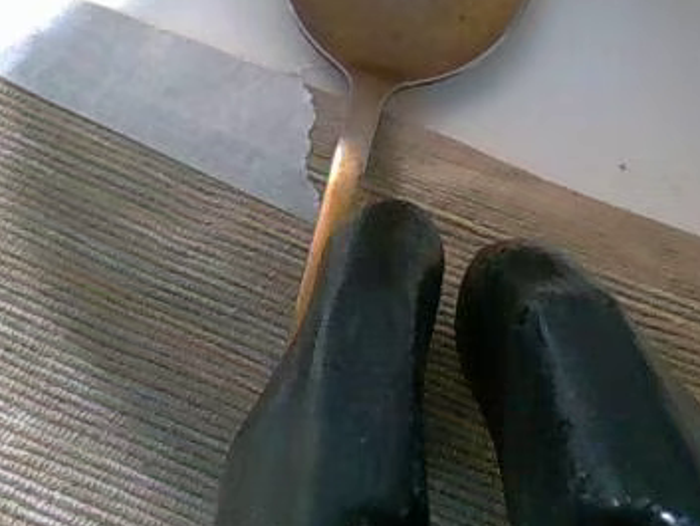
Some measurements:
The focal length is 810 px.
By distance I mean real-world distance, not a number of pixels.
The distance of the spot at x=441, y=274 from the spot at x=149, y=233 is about 3.9 centimetres.
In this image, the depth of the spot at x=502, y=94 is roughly 11.6 centimetres.
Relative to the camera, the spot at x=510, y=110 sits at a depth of 11.5 centimetres.
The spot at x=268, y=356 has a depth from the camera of 10.2 centimetres.
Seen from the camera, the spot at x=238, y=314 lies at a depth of 10.4 centimetres.
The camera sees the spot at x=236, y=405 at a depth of 10.0 centimetres.
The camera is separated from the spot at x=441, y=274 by 10.3 centimetres.
